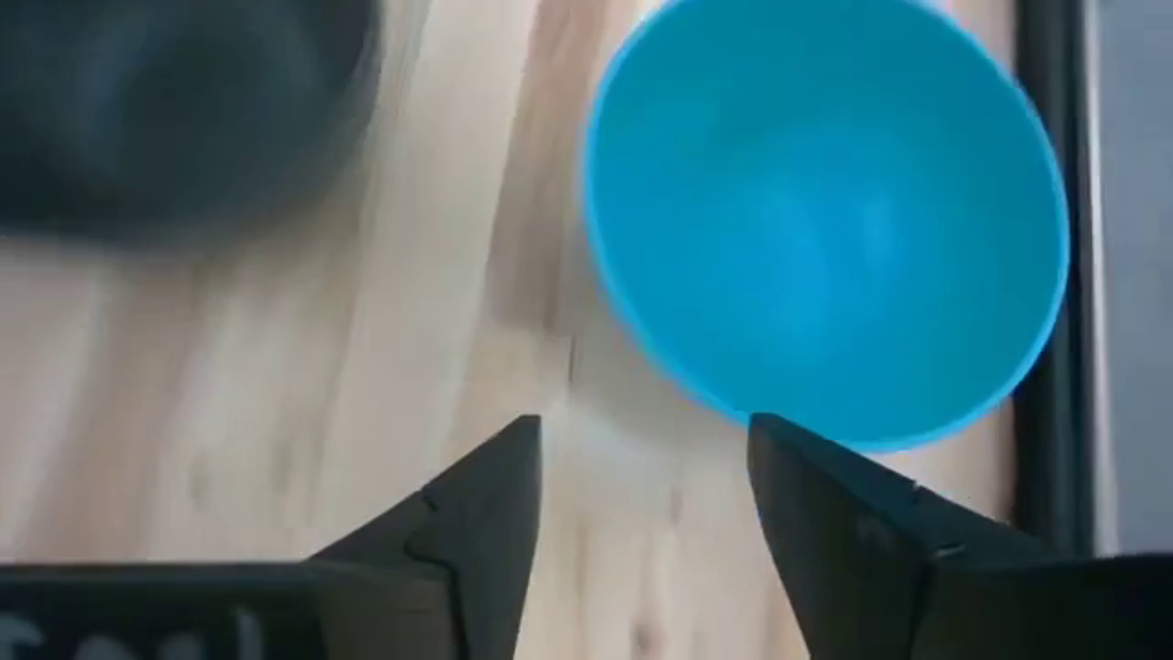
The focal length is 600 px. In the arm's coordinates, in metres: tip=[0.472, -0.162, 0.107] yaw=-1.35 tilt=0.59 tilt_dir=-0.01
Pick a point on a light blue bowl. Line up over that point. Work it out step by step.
Light blue bowl: pixel (825, 195)
Going straight down, the gripper lands at: (569, 448)
Gap right in the picture ~ 0.092 m
Gap up in the picture ~ 0.094 m
Picture right, in the arm's axes = (cos(yaw), sin(yaw)) = (cos(-1.35), sin(-1.35)) = (0.219, -0.976)
Picture up, in the arm's axes = (-sin(yaw), cos(yaw)) = (0.976, 0.219)
Move = gap right * picture right + gap up * picture up = 0.092 * (0.219, -0.976) + 0.094 * (0.976, 0.219) = (0.112, -0.069) m
New position = tip + move = (0.472, -0.162) + (0.112, -0.069) = (0.584, -0.231) m
Length of the move = sqrt(0.112**2 + (-0.069)**2) = 0.132 m
Lined up already (within 0.02 m)? 0.132 >= 0.02, so no
